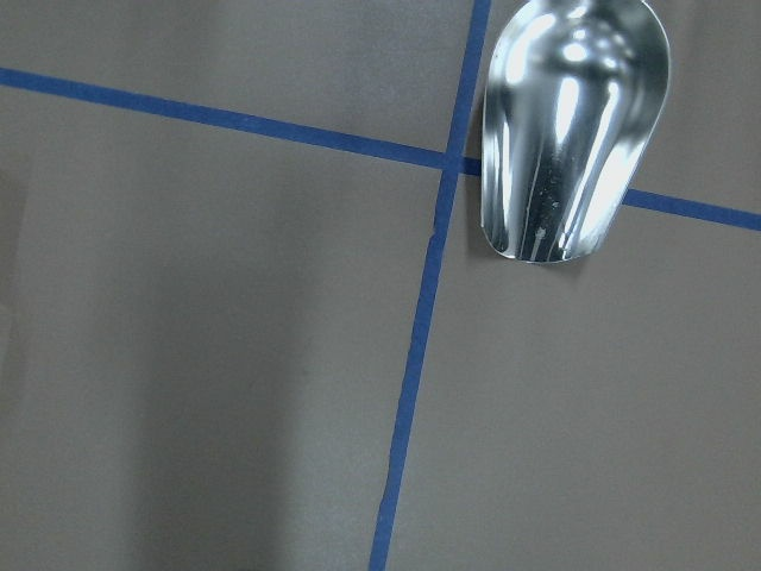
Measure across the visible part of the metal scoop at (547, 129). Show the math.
Actual size: about 8.9 cm
Edges: (481, 128), (651, 133)
Apparent size = sqrt((651 - 481)^2 + (133 - 128)^2) = 170 px
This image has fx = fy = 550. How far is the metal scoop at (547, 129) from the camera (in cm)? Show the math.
Distance from the camera = focal length * actual size / apparent size = 550 * 8.9 / 170 = 28.8 cm
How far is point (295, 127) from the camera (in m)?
0.319
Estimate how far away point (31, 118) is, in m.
0.312
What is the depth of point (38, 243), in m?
0.314
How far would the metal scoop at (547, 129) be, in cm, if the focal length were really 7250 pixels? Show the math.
Distance from the camera = focal length * actual size / apparent size = 7250 * 8.9 / 170 = 379.6 cm
